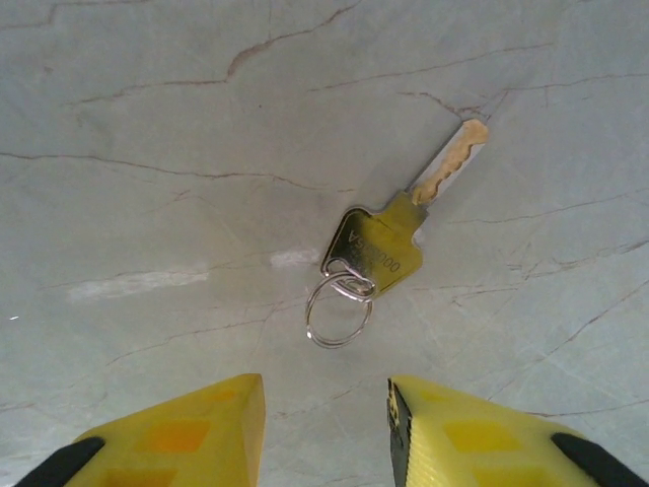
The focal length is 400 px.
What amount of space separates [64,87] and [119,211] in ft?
0.093

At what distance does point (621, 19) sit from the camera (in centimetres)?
8.3

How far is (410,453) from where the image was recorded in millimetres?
74

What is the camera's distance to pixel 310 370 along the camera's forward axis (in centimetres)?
12.3

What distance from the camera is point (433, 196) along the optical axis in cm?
9.8

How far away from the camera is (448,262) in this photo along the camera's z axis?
0.107 meters

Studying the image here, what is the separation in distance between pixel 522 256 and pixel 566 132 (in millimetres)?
33

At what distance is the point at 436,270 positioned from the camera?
0.108 m

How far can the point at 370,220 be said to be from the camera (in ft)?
0.324

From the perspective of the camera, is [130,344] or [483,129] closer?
[483,129]

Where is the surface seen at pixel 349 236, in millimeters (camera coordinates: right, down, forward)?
(7, -2, 101)

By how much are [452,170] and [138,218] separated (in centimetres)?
7.7

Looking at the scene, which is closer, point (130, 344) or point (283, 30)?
point (283, 30)

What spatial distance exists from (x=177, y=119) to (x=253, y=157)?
18mm

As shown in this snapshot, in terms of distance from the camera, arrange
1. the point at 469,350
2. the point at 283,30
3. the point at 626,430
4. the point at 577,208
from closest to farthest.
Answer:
1. the point at 283,30
2. the point at 577,208
3. the point at 469,350
4. the point at 626,430

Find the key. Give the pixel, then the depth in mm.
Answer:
[389,244], 101 mm

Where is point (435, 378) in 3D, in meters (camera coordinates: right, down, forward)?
(0.037, 0.043, 0.128)

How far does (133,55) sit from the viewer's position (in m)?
0.080
